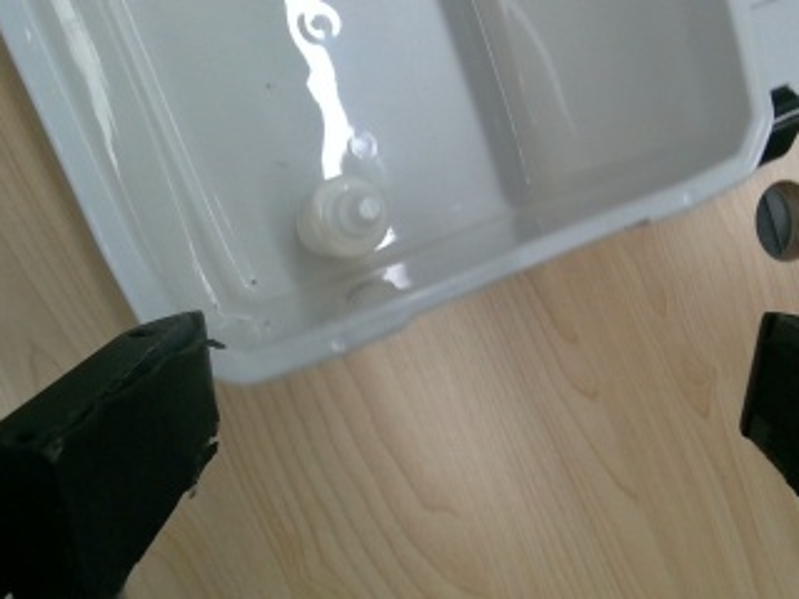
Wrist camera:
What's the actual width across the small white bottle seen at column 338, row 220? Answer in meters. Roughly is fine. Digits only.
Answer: 0.04
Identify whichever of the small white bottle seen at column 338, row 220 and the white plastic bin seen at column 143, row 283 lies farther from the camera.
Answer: small white bottle
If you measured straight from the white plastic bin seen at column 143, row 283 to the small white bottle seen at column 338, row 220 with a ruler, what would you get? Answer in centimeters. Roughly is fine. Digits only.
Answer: 13
